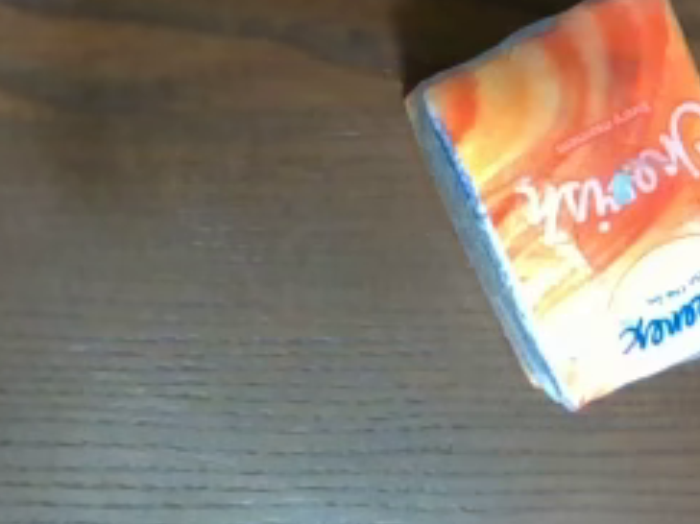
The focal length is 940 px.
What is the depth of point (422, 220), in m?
0.211
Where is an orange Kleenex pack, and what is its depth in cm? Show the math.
Position in the image: (629, 263)
Opposite edges: (525, 29), (674, 363)
Size in pixels = sqrt((674 - 525)^2 + (363 - 29)^2) = 366 px
True size: about 7.2 cm
Depth = focal length * true size / size in pixels = 940 * 7.2 / 366 = 18.5 cm
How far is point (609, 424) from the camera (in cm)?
21.9
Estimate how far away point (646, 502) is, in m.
0.222
